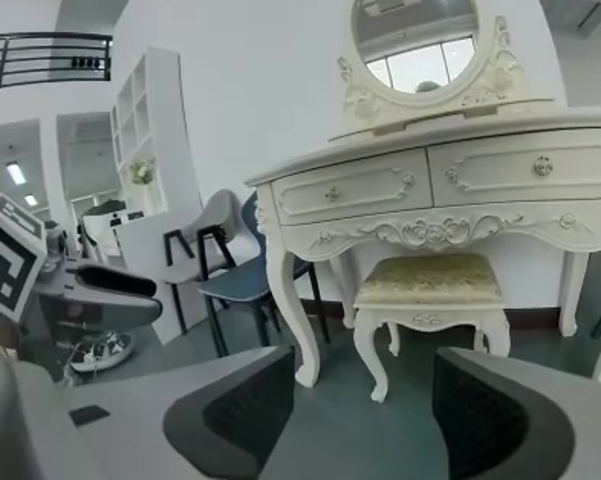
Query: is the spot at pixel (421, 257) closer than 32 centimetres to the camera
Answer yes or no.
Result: No.
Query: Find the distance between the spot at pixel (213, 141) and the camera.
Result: 130.7 centimetres.
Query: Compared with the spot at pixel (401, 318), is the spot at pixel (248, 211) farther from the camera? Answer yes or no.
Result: Yes.
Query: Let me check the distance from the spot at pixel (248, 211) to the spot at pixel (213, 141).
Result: 53.5 centimetres.
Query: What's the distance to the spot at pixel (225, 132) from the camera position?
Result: 122.3 centimetres.
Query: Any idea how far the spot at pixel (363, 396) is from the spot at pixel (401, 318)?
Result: 37.6 centimetres.
